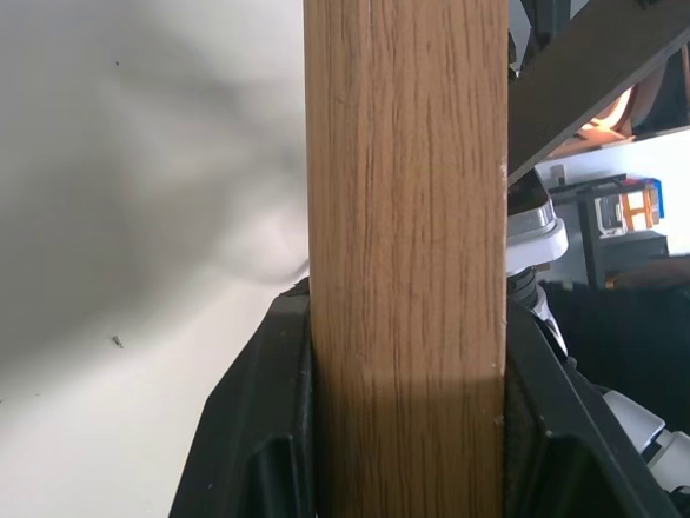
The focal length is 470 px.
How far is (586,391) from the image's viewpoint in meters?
0.064

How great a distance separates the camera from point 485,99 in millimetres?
66

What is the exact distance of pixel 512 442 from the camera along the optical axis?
0.064 meters

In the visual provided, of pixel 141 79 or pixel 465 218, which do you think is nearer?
pixel 465 218

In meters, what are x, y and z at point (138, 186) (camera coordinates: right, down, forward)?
(-0.079, -0.028, 0.176)

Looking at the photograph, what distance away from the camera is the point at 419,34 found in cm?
6.5

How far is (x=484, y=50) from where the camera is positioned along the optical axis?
0.216 ft

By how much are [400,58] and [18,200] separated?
0.125m

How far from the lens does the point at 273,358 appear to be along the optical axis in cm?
6.8

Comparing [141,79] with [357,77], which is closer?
[357,77]

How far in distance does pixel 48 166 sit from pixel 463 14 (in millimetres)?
135

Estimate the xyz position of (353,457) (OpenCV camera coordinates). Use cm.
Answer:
(0.1, 2.9, 6.8)

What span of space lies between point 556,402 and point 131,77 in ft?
0.616

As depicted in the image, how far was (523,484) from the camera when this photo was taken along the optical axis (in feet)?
0.201

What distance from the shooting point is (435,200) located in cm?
6.6

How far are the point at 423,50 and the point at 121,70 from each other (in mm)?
155

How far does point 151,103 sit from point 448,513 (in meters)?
0.184

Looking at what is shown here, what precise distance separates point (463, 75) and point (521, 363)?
4.2 cm

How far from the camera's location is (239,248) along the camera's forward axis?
0.741 ft

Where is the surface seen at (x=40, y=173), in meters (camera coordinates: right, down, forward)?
(-0.094, -0.026, 0.141)

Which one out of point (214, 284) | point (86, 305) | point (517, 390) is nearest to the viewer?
point (517, 390)

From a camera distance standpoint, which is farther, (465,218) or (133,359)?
(133,359)

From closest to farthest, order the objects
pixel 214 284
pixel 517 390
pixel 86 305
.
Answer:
pixel 517 390
pixel 86 305
pixel 214 284
